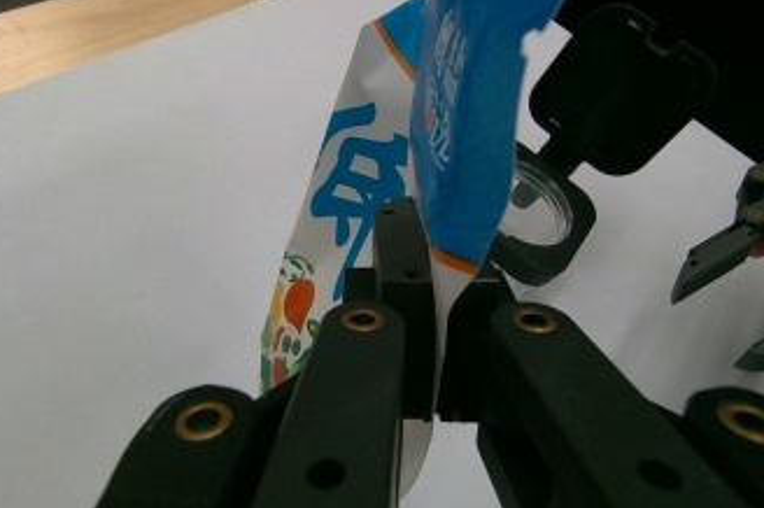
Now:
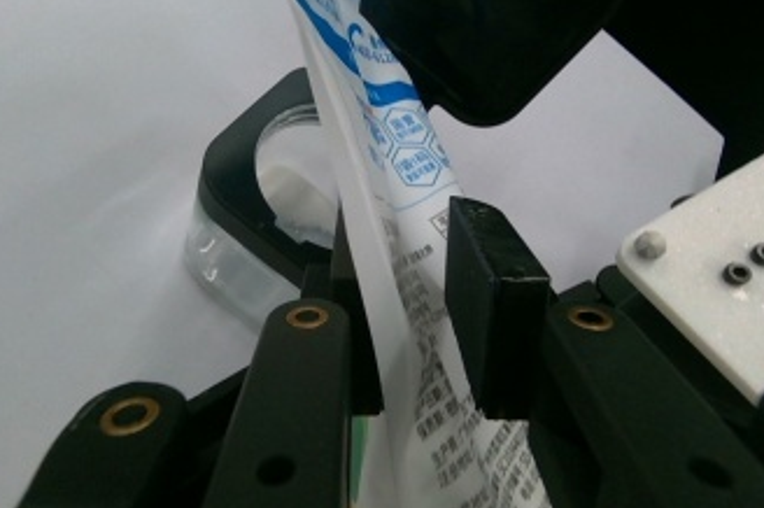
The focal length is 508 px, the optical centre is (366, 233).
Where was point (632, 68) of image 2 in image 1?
[726, 154]
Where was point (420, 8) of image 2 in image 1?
[576, 99]
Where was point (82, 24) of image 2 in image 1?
[325, 114]
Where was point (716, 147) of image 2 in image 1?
out of view
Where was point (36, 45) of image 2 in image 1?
[300, 127]
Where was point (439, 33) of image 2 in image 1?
[588, 115]
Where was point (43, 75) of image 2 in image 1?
[305, 145]
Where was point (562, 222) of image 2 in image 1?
[672, 269]
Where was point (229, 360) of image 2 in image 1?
hidden
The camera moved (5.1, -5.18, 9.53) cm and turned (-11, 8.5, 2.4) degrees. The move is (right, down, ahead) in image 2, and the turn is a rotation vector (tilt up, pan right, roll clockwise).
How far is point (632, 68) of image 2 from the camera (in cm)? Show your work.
In image 1: (726, 154)
Lens distortion: small
Without the rotation = (726, 154) rotated by (11, -8.5, -2.4) degrees = (632, 48)
Disparity in y = 48 − 68 = -20 px
Pixels from centre = 48 − 233 = -185 px
Depth = (focal length × move down − pixels from centre × move ahead) / disparity = (508 × (-5.18) − (-185) × 9.53) / (-20) = (-2631.44 − (-1763.05)) / (-20) = -868.39 / (-20) = 43.4 cm
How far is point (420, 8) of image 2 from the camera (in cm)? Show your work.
In image 1: (576, 99)
Lens distortion: small
Without the rotation = (576, 99) rotated by (11, -8.5, -2.4) degrees = (496, -10)
Disparity in x = 496 − 420 = 76 px
Pixels from centre = 496 − 366 = 130 px
Depth = (focal length × move right − pixels from centre × move ahead) / disparity = (508 × 5.1 − 130 × 9.53) / 76 = (2590.8 − 1238.9) / 76 = 1351.9 / 76 = 17.8 cm
